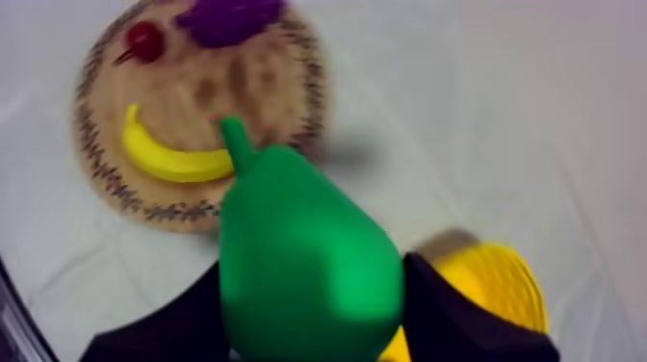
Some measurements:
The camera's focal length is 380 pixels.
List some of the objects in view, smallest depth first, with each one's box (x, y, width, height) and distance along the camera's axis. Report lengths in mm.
yellow toy banana: [122, 104, 111, 79], 344 mm
red toy cherry: [114, 21, 52, 44], 351 mm
yellow toy fruit: [432, 244, 116, 89], 388 mm
round wooden plate: [73, 0, 254, 232], 405 mm

